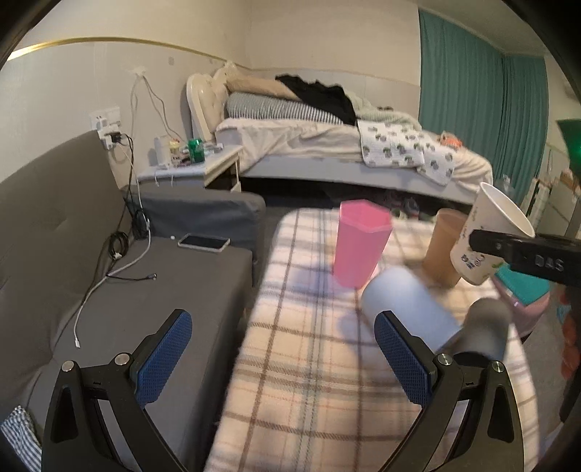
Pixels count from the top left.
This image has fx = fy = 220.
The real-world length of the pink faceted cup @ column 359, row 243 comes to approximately 114 mm.
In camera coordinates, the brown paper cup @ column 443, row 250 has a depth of 257 mm.
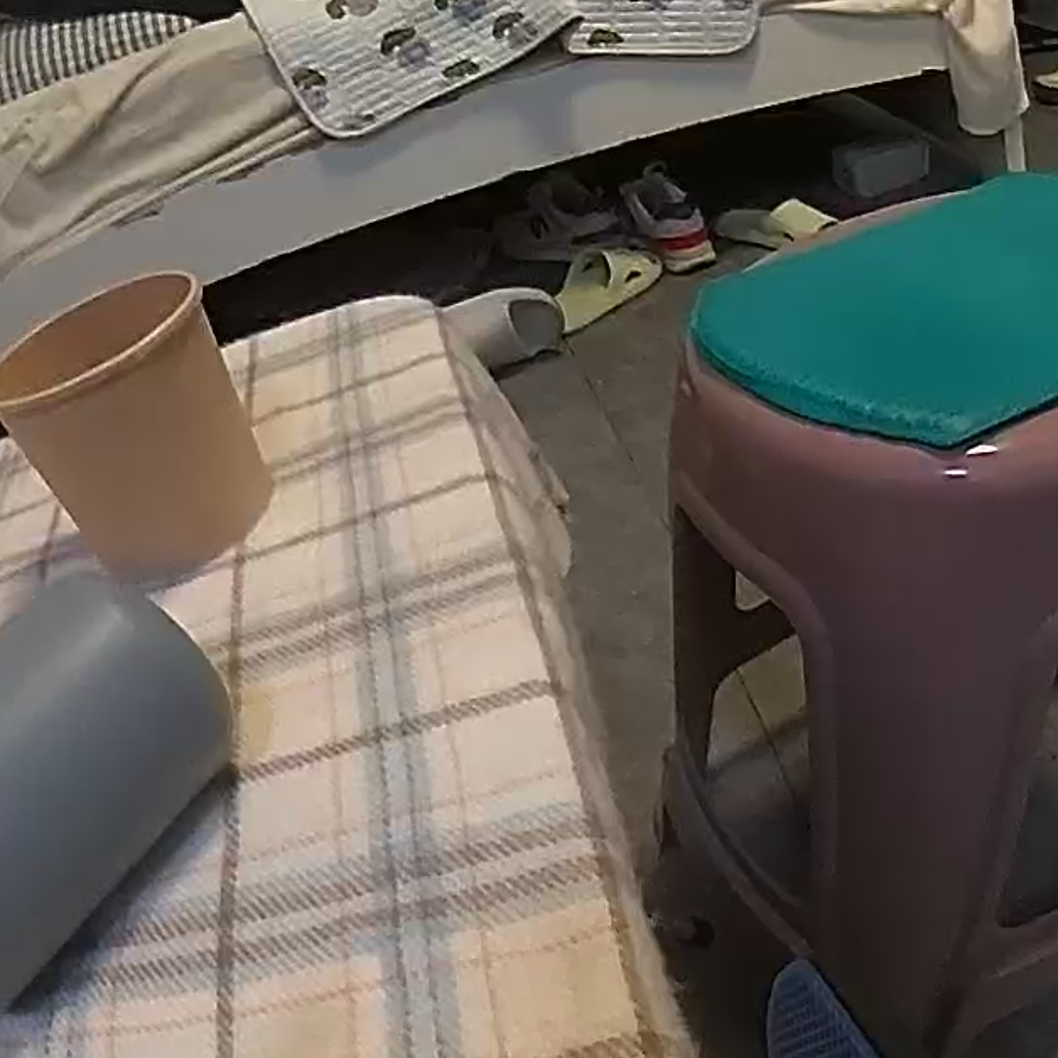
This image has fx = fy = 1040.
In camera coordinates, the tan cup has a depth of 339 mm.
